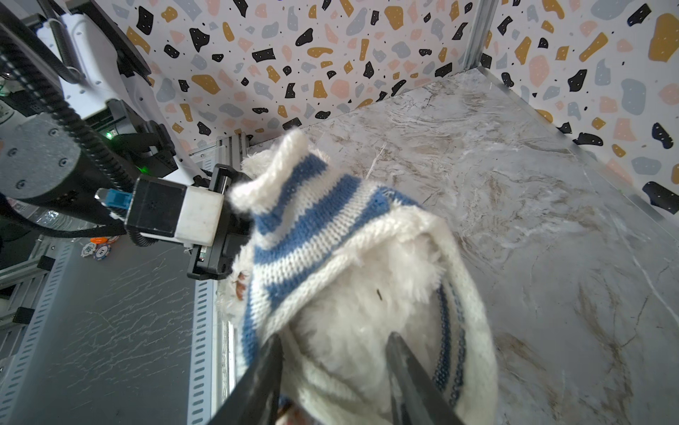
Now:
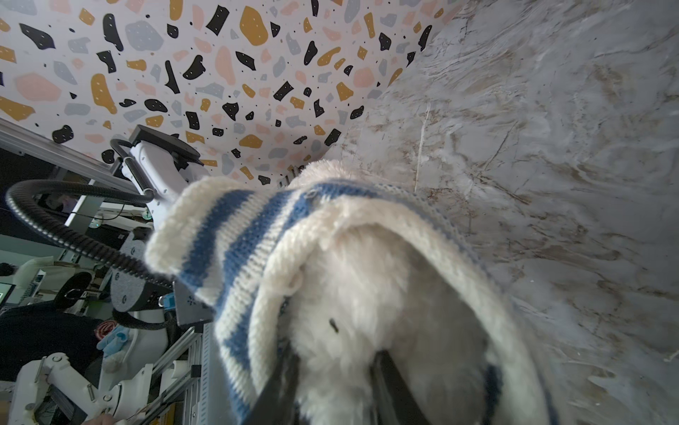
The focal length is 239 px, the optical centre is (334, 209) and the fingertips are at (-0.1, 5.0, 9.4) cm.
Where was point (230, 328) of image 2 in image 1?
[285, 274]
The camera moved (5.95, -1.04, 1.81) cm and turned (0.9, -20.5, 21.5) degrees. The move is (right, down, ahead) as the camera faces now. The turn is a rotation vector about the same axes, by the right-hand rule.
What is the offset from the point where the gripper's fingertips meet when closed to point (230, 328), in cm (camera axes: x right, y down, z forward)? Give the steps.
Match in image 1: (285, 274)
Lens distortion: small
Without the rotation = (285, 274) rotated by (-0.9, 20.5, -21.5) degrees = (398, 276)
Shift in x = 398 - 230 = 168 px
Pixels from centre = 398 - 334 = 64 px
Depth = (focal length * move right - pixels from centre * move ahead) / shift = (239 * 5.95 - 64 * 1.81) / 168 = (1422.05 - 115.84) / 168 = 1306.21 / 168 = 7.8 cm
Right of the camera ~ -3.4 cm
Down from the camera ~ 3.6 cm
Offset = (right, down, depth) - fingertips = (-3.4, 3.6, 7.8) - (-0.1, 5.0, 9.4) = (-3.3, -1.4, -1.6) cm
If I closed now, would that point be between the fingertips? no
